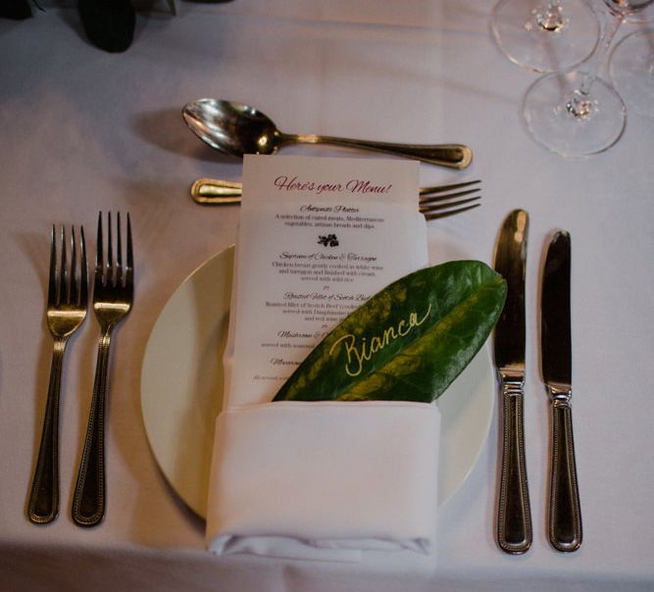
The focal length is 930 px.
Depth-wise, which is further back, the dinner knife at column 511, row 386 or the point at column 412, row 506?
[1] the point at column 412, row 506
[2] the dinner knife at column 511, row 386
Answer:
[2]
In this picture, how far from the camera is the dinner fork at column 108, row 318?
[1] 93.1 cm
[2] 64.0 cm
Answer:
[2]
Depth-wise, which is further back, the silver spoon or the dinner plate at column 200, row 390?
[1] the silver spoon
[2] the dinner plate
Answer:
[1]
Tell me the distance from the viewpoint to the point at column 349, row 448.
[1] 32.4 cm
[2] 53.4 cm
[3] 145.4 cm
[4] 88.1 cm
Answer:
[2]
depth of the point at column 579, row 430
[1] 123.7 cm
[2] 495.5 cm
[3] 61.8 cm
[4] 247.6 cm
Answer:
[3]
